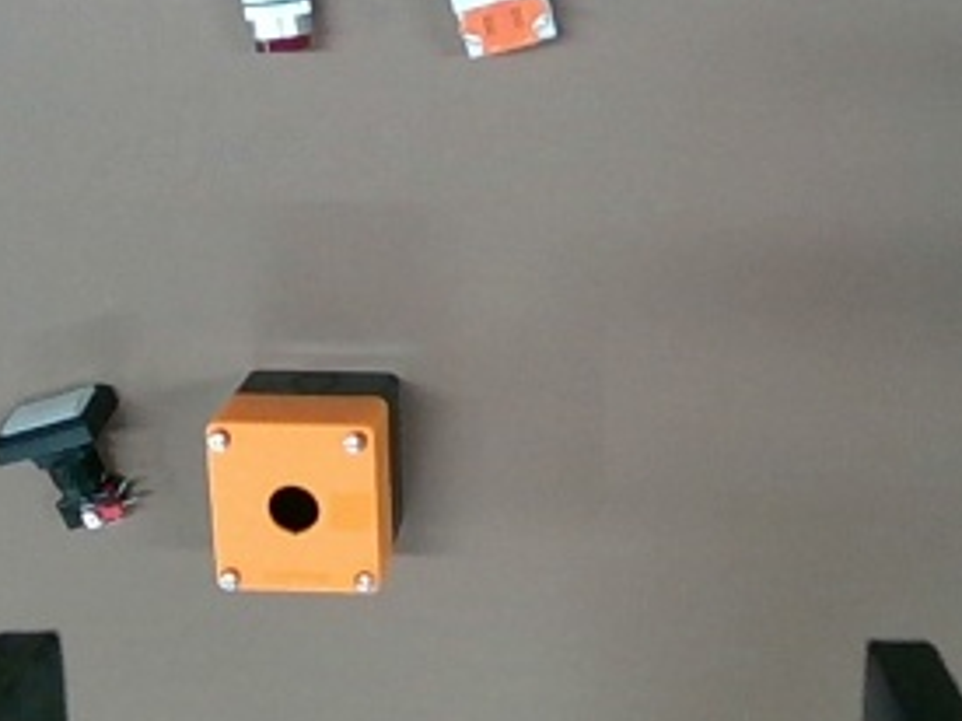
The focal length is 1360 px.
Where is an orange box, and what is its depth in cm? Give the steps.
Location: (302, 453)
Opposite edges: (304, 372), (304, 589)
Apparent size = 589 - 372 = 217 px
Physical size: about 9.5 cm
Depth = focal length * physical size / apparent size = 1360 * 9.5 / 217 = 59.5 cm
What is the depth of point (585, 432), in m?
0.621
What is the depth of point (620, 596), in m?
0.640
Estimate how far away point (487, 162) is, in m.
0.594
